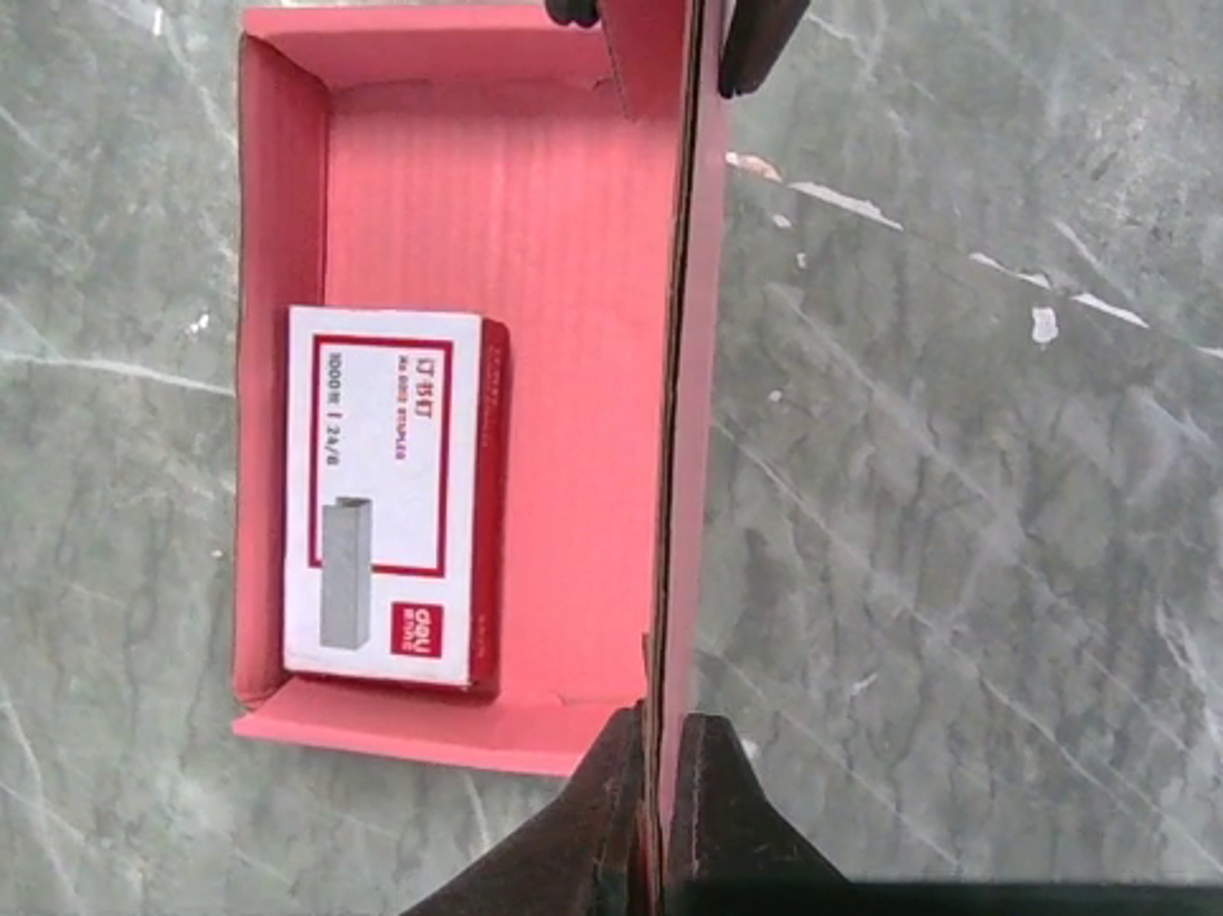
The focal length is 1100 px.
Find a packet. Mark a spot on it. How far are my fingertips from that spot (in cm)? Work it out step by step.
Where the fingertips would meet: at (677, 742), depth ≈ 14.9 cm
Packet: at (386, 496), depth ≈ 20.2 cm
Forward = object depth - fingertip depth = 20.2 - 14.9 = 5.3 cm
Right of the fingertips ≈ -5.5 cm
Down from the fingertips ≈ -3.8 cm
Distance = √(forward² + right² + down²) = √(5.3² + (-5.5)² + (-3.8)²) = 8.5 cm
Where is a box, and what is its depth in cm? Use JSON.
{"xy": [564, 308], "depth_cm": 21.2}
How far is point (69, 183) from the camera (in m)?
0.216
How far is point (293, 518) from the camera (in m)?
0.204
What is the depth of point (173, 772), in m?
0.225
